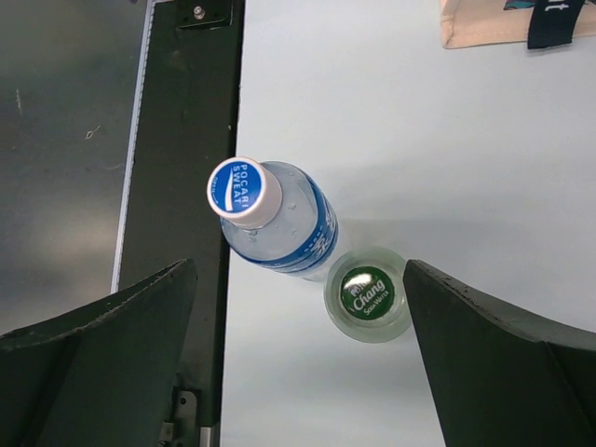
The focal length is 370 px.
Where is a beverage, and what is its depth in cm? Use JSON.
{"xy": [277, 221], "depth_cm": 18.6}
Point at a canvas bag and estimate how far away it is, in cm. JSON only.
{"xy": [470, 22], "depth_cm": 35.9}
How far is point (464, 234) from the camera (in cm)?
33.3
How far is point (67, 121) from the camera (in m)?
0.461
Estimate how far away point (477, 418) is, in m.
0.089
